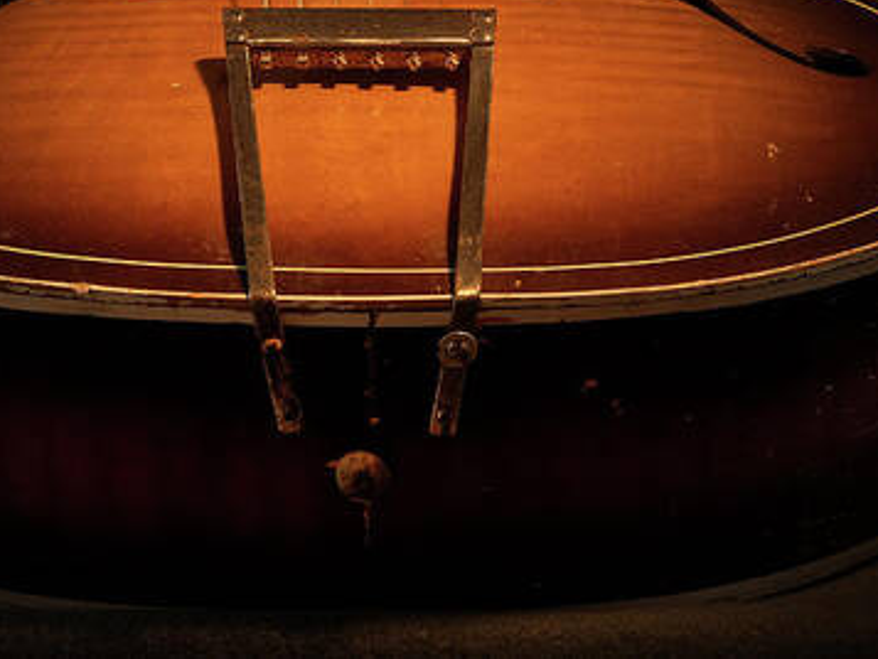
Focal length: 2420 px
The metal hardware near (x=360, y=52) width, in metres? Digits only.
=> 0.07
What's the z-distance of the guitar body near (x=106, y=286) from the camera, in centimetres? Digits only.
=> 69
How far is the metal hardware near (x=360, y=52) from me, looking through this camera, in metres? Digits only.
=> 0.73
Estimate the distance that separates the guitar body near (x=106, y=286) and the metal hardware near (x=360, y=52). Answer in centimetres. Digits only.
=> 11
